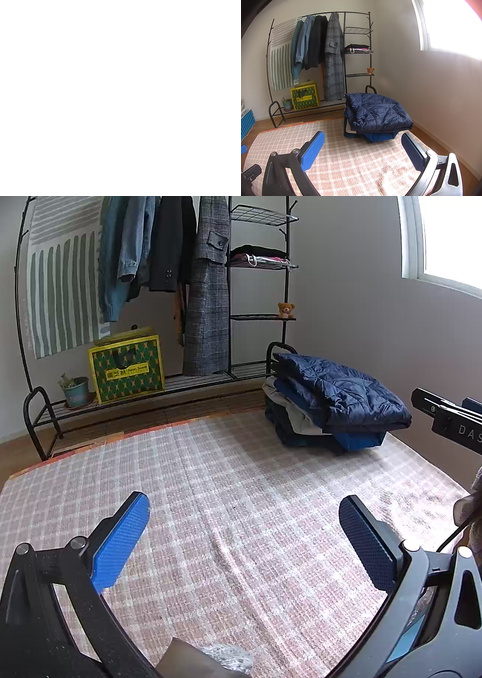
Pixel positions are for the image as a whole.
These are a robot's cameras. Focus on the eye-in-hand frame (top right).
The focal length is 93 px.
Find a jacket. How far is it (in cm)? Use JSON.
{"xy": [376, 113], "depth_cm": 40.2}
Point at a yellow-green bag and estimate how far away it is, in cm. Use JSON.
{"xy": [305, 98], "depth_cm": 91.8}
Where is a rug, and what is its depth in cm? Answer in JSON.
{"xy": [355, 163], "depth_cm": 31.2}
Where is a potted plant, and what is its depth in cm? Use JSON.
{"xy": [287, 104], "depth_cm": 87.9}
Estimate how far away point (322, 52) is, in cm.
74.6
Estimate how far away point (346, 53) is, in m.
1.001
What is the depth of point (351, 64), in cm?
142.3
